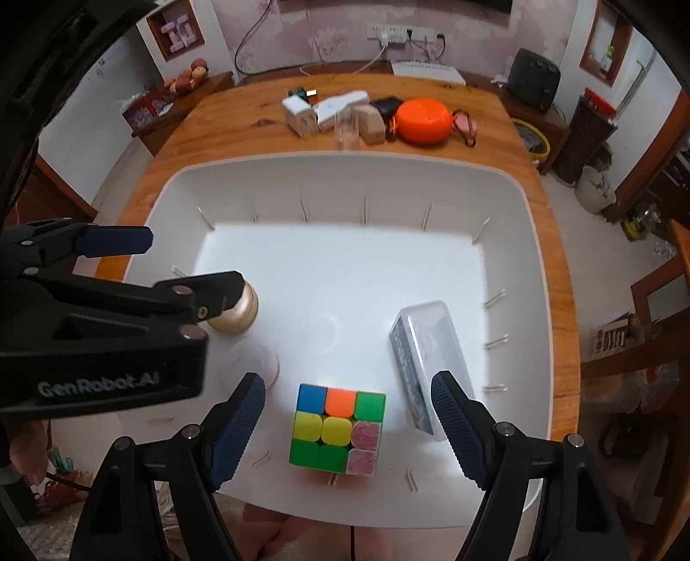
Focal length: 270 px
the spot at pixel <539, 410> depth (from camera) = 117 mm
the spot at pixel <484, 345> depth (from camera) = 202 mm
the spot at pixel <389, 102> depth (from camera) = 292 mm
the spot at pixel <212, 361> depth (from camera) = 215 mm
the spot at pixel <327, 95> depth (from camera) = 344 mm
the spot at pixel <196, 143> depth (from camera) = 333 mm
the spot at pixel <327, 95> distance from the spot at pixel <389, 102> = 125 mm
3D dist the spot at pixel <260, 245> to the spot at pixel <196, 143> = 286 mm
